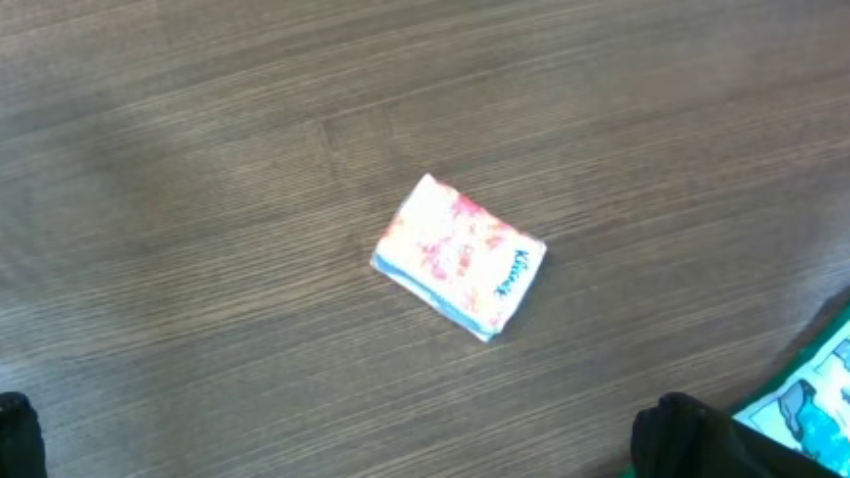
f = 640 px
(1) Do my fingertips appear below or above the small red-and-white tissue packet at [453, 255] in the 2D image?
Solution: below
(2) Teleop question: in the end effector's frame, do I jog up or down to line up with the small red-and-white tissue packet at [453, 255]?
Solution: down
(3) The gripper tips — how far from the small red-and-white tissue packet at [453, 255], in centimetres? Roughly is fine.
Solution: 23 centimetres
